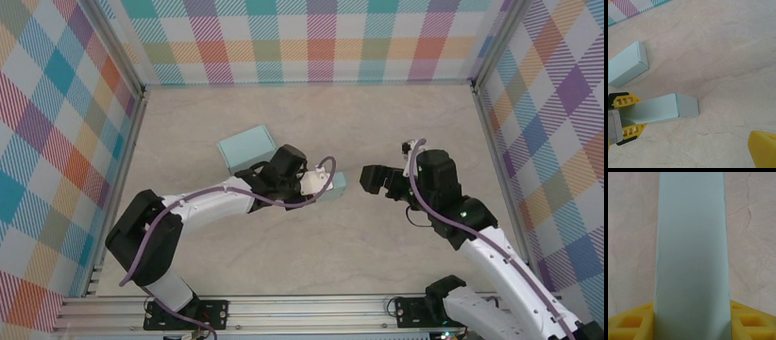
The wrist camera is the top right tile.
Question: Tell me the sideways distance I'd have to cover to line up with the long pale-teal paper box located at (670,109). I need it in mm.
Answer: 10 mm to the left

Question: how far in front of the tool tip is the long pale-teal paper box located at (670,109), along the approach
I need it in mm.
Answer: about 122 mm

